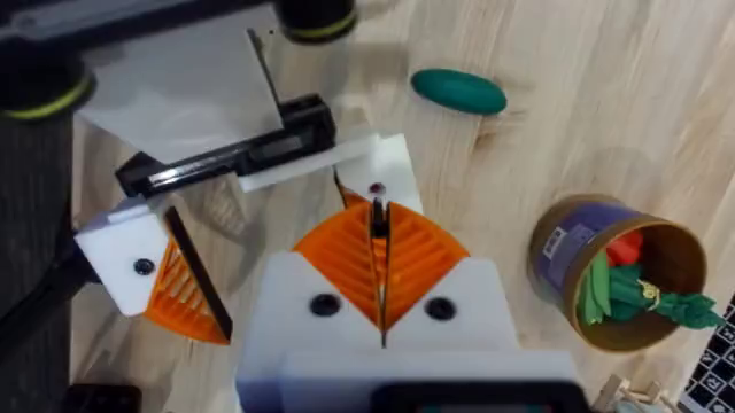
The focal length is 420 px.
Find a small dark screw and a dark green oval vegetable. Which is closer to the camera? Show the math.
Small dark screw: pixel (440, 309), depth ≈ 12.3 cm
Dark green oval vegetable: pixel (455, 90), depth ≈ 36.8 cm
Depths: 12.3 < 36.8
Closer to the camera: small dark screw
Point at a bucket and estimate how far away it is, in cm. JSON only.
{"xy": [588, 219], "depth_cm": 40.0}
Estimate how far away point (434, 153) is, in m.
0.41
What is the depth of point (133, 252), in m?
0.21
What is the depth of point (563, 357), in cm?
9.7
